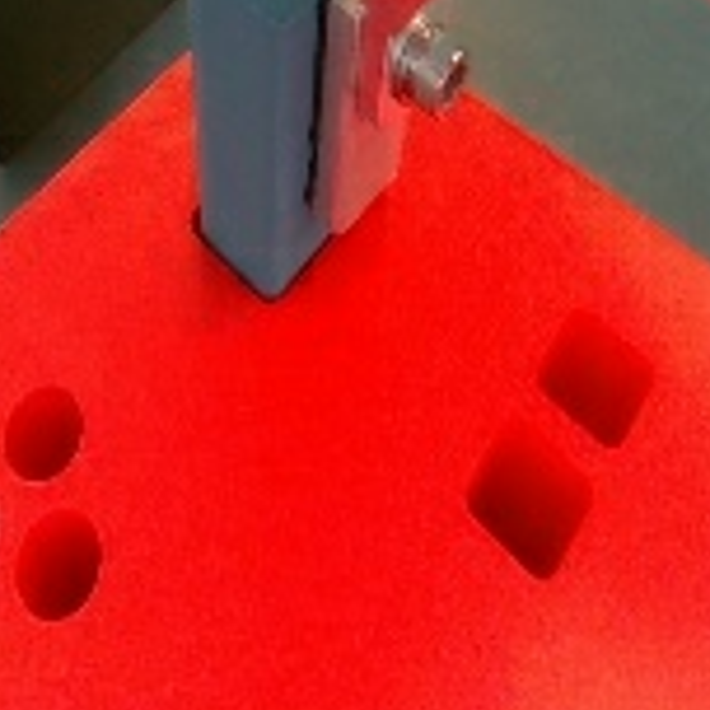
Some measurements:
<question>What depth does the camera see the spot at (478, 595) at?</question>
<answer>The spot at (478, 595) sits about 12.9 cm away.</answer>
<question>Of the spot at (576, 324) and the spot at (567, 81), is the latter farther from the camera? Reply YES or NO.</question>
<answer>YES</answer>
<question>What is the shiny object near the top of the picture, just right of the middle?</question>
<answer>It is a silver metal bolt.</answer>
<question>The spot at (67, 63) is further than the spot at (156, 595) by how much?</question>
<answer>Roughly 10.5 cm.</answer>
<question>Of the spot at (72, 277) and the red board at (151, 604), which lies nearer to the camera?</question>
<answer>the red board at (151, 604)</answer>
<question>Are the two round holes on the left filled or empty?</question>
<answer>They are empty.</answer>
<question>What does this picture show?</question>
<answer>A close-up of a bright red board with two round holes and two diamond-shaped holes, and a grey square post with a metal bolt beside it standing at the top.</answer>
